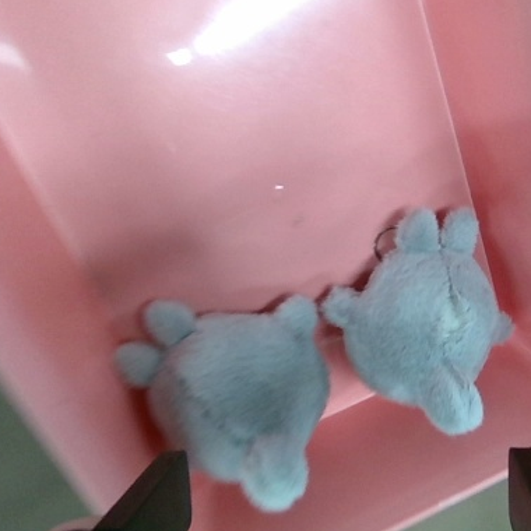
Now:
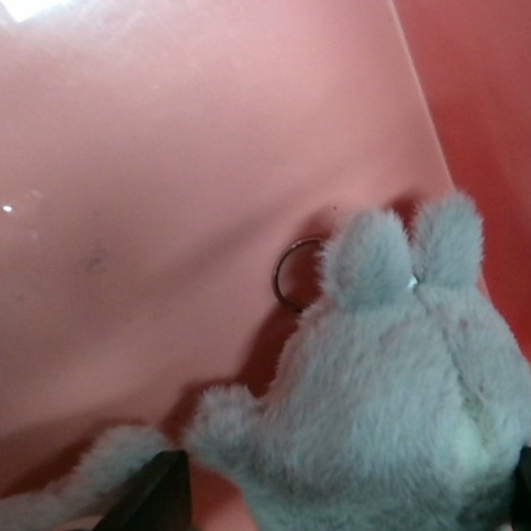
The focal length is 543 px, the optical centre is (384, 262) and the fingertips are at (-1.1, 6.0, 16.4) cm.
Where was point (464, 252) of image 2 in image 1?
[466, 236]
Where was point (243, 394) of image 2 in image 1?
[352, 290]
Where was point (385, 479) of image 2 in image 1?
[408, 320]
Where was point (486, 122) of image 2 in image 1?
[488, 177]
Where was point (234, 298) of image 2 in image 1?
[353, 247]
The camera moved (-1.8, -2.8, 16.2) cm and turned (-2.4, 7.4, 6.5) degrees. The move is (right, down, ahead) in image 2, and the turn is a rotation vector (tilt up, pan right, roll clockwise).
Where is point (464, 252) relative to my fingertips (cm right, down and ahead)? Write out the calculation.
In image 1: (466, 236)
Lens distortion: small
Without the rotation = (466, 236) rotated by (2.4, -7.4, -6.5) degrees = (391, 208)
Disparity in x = 391 − 464 = -73 px
Pixels from centre = 391 − 384 = 7 px
Depth = (focal length × move right − pixels from centre × move ahead) / disparity = (543 × (-1.8) − 7 × 16.2) / (-73) = (-977.4 − 113.4) / (-73) = -1090.8 / (-73) = 14.9 cm
Right of the camera = (x − centre x) × depth / focal length = (464 − 384) × 14.9 / 543 = 2.2 cm
Down from the camera = (y − centre y) × depth / focal length = (252 − 262) × 14.9 / 543 = -0.3 cm
From the fingertips = (right, down, depth) − fingertips = (2.2, -0.3, 14.9) − (-1.1, 6.0, 16.4) = (3.3, -6.3, -1.5) cm
If I closed now, would that point be between the fingertips? no
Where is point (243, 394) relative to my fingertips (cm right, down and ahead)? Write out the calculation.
In image 1: (352, 290)
Lens distortion: small
Without the rotation = (352, 290) rotated by (2.4, -7.4, -6.5) degrees = (283, 275)
Disparity in y = 275 − 394 = -119 px
Pixels from centre = 275 − 262 = 13 px
Depth = (focal length × move down − pixels from centre × move ahead) / disparity = (543 × (-2.8) − 13 × 16.2) / (-119) = (-1520.4 − 210.6) / (-119) = -1731 / (-119) = 14.5 cm
Right of the camera = (x − centre x) × depth / focal length = (243 − 384) × 14.5 / 543 = -3.8 cm
Down from the camera = (y − centre y) × depth / focal length = (394 − 262) × 14.5 / 543 = 3.5 cm
From the fingertips = (right, down, depth) − fingertips = (-3.8, 3.5, 14.5) − (-1.1, 6.0, 16.4) = (-2.7, -2.5, -1.9) cm
If I closed now, would that point be between the fingertips? no
